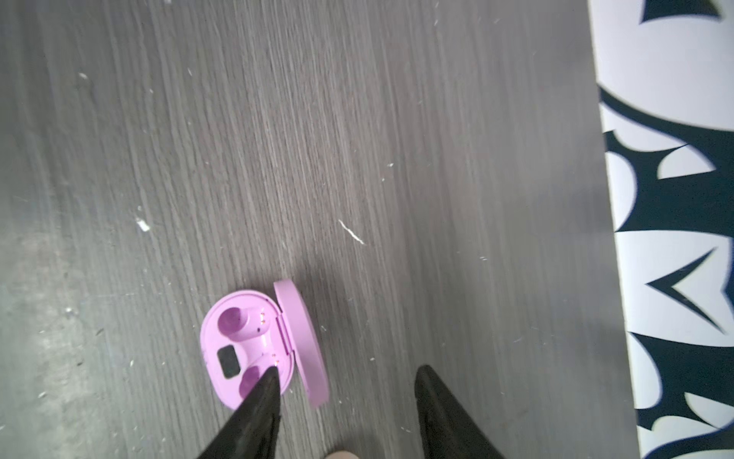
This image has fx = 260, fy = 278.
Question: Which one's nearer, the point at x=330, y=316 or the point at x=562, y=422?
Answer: The point at x=330, y=316

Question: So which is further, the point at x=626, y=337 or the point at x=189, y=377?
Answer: The point at x=626, y=337

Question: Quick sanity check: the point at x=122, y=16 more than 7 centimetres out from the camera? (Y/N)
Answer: Y

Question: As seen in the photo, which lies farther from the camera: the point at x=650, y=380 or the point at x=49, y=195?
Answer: The point at x=650, y=380

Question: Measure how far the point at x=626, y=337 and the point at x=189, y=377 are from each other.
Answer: 46.5 centimetres

